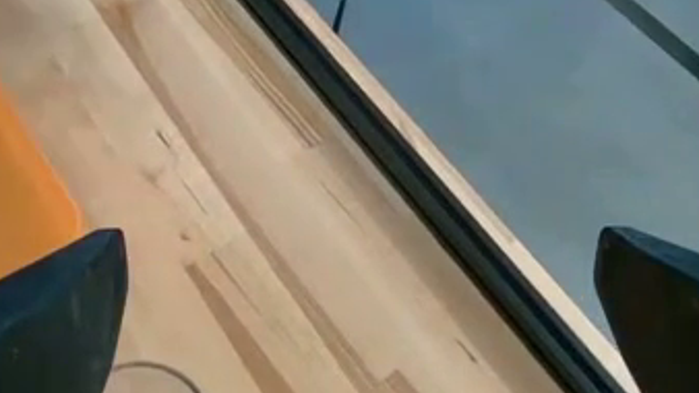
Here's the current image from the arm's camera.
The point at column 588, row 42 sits 176.6 cm from the camera.
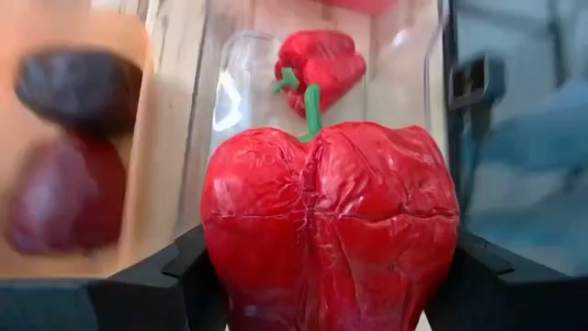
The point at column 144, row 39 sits 21.1 cm from the camera.
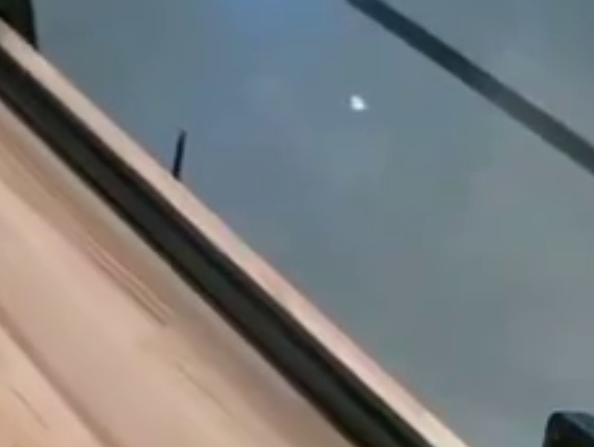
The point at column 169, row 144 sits 175.1 cm from the camera.
